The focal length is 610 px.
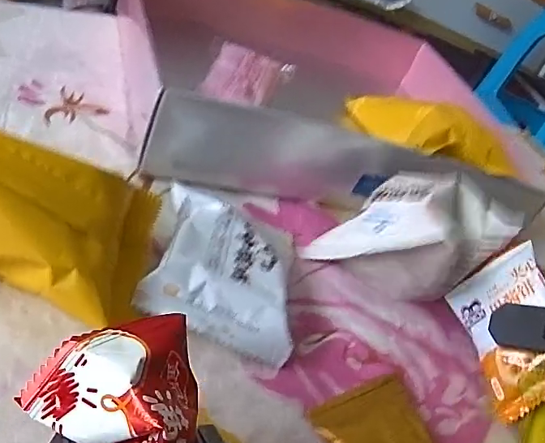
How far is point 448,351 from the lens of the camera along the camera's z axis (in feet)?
0.889

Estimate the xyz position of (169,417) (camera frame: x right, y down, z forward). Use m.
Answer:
(-0.022, 0.043, 0.127)

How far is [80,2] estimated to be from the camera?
110.0cm

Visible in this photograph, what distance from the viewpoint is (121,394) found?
126mm

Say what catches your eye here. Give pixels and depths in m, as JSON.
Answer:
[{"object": "white packet", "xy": [224, 269], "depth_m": 0.229}]

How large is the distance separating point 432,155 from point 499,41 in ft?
4.070

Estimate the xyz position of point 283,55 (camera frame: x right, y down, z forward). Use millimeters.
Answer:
(12, -125, 446)

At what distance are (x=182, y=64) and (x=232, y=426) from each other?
0.246 meters

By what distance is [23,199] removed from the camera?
0.181 meters

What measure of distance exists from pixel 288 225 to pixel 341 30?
232 millimetres

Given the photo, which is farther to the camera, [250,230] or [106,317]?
[250,230]

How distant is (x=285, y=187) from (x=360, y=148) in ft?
0.137

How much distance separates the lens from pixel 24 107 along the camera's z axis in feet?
0.929

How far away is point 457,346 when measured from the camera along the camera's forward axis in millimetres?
277

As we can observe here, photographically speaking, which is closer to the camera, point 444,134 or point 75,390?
point 75,390

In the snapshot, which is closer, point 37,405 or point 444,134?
point 37,405

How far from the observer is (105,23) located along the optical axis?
15.29 inches

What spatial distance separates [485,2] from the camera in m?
1.285
